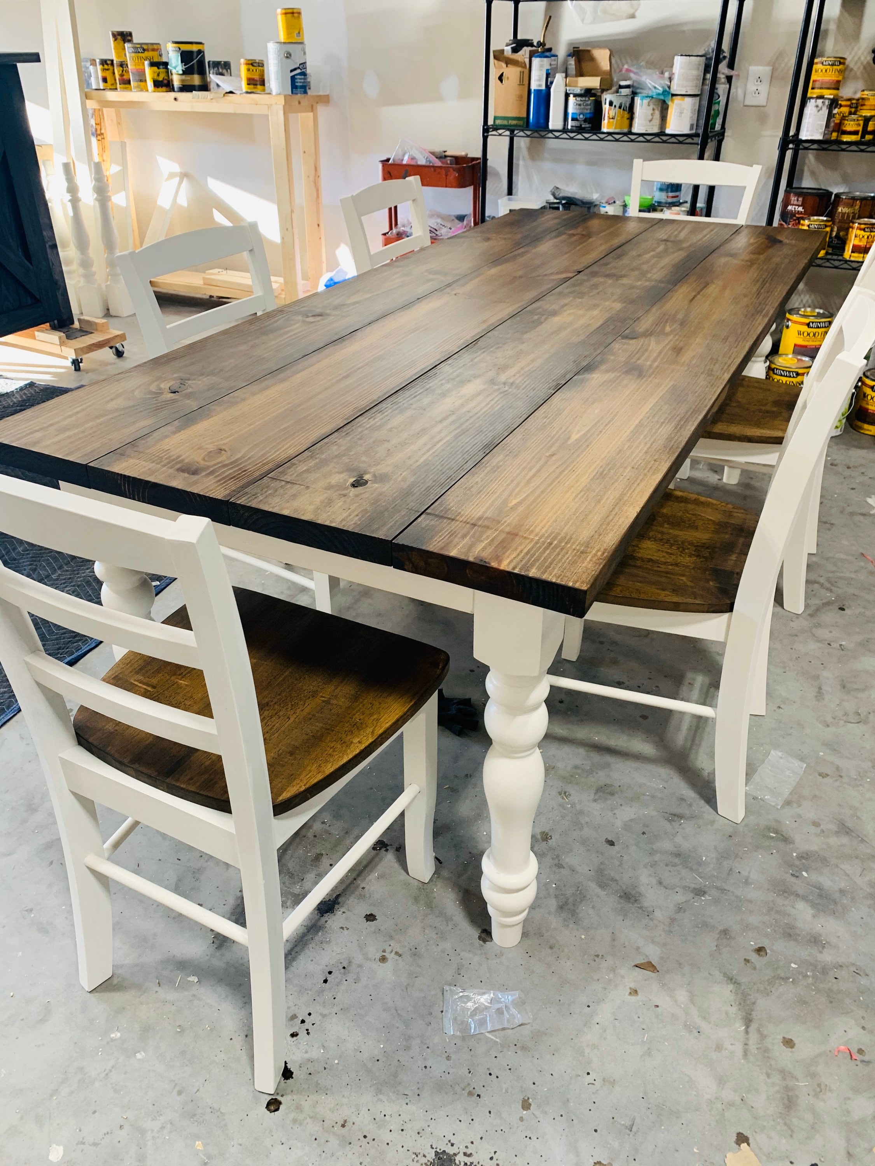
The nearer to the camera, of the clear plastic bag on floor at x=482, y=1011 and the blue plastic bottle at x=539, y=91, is the clear plastic bag on floor.
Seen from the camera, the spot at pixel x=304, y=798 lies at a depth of 1.78 m.
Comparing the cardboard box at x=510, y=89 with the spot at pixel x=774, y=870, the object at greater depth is the cardboard box at x=510, y=89.
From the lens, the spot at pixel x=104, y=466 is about 1.90 m away.
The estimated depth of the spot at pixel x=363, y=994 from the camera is 2.04 m.
